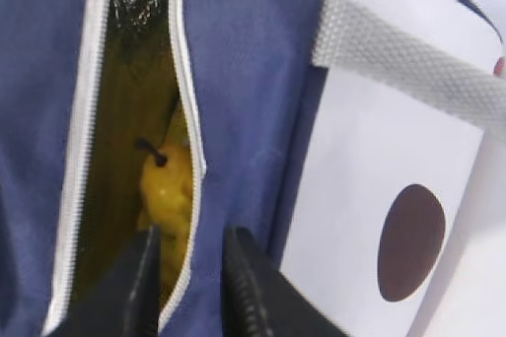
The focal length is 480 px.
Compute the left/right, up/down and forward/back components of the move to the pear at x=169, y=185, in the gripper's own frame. left: 0.3 inches; down: 0.9 inches; forward: 3.2 inches
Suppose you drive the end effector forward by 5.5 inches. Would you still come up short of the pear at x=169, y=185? no
